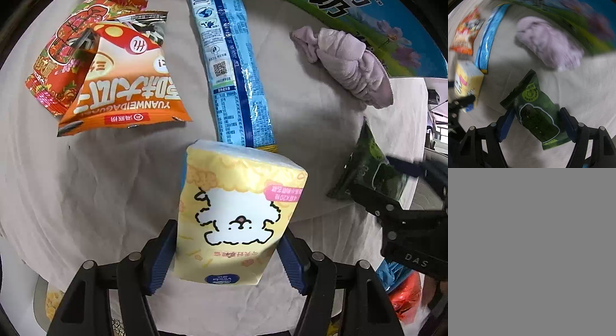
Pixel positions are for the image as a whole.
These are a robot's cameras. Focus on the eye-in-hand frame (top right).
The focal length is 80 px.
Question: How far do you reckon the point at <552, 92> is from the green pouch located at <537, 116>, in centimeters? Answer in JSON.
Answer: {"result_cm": 3}

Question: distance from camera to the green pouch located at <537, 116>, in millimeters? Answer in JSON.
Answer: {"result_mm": 86}

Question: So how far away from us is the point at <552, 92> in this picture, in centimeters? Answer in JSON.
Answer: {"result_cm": 10}

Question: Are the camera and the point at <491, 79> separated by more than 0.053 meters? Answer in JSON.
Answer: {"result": true}

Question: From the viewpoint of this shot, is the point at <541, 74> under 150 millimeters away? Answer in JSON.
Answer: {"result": true}

